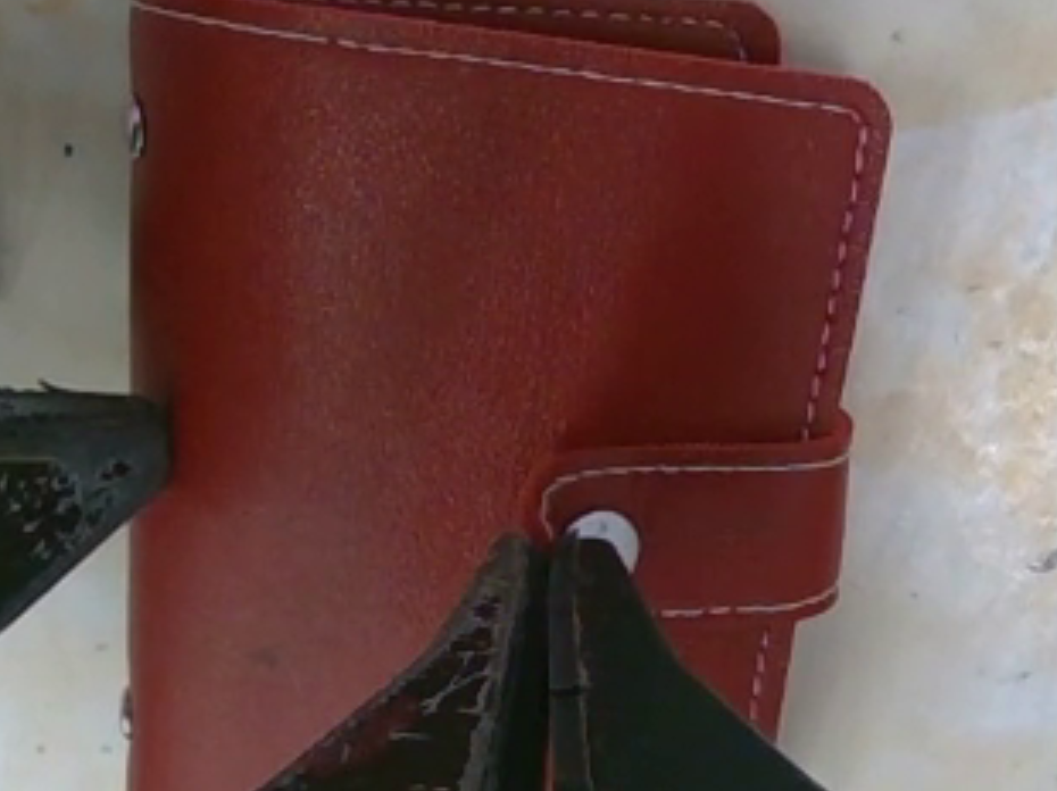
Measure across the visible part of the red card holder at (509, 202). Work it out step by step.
Real size ~ 7.3 cm
Edges: (166, 403), (841, 408)
Size in pixels = sqrt((841 - 166)**2 + (408 - 403)**2) = 675 px
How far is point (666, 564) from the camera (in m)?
0.155
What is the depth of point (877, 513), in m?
0.174
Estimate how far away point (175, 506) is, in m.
0.164
